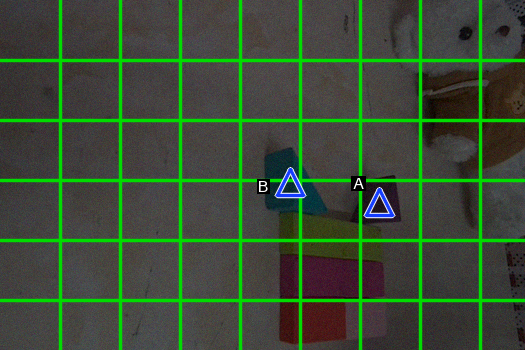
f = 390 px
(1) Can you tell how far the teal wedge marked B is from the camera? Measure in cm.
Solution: From the viewpoint of this photo, the teal wedge marked B is 27.7 cm away.
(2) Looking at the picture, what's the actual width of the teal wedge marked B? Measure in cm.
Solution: A gripper closing on the teal wedge marked B needs an opening of about 3.6 cm.
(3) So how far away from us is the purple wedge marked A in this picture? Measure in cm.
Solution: In this image, the depth of the purple wedge marked A is roughly 35.2 cm.
